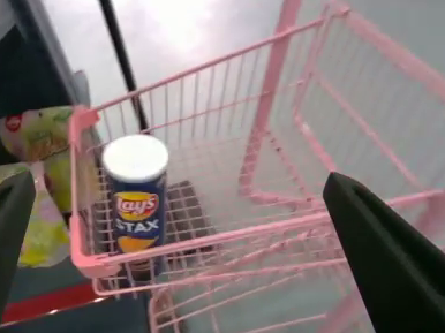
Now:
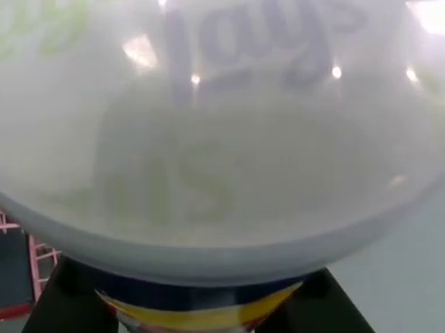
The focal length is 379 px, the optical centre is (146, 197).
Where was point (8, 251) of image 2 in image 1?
[129, 321]
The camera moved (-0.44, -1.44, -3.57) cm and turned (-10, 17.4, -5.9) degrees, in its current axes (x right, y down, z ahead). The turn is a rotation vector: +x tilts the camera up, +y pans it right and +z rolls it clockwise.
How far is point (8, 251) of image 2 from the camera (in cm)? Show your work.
In image 1: (129, 321)
Lens distortion: small
Without the rotation = (129, 321) rotated by (10, -17.4, 5.9) degrees = (2, 248)
Shift in x = 2 - 8 = -6 px, too small to triangulate
Estimated depth ≈ 101.8 cm
